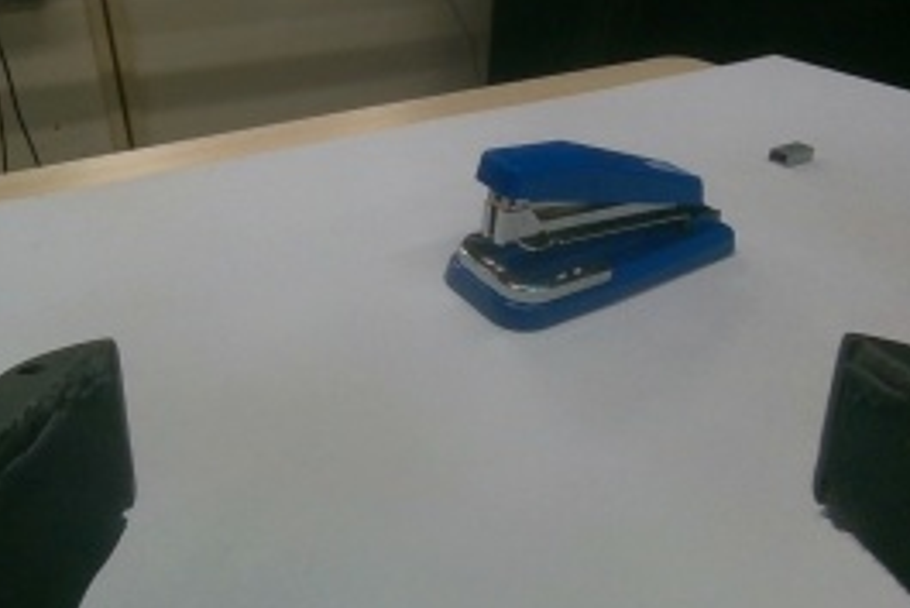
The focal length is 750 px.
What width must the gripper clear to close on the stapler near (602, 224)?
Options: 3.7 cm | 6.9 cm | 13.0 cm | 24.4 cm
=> 6.9 cm
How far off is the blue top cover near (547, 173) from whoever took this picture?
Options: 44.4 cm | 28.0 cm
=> 28.0 cm
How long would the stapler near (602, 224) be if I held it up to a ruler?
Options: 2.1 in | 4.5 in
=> 4.5 in
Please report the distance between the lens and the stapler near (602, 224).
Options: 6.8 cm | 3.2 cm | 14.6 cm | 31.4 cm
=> 31.4 cm
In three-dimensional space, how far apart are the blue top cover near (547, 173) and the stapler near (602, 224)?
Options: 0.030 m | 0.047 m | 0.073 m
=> 0.047 m
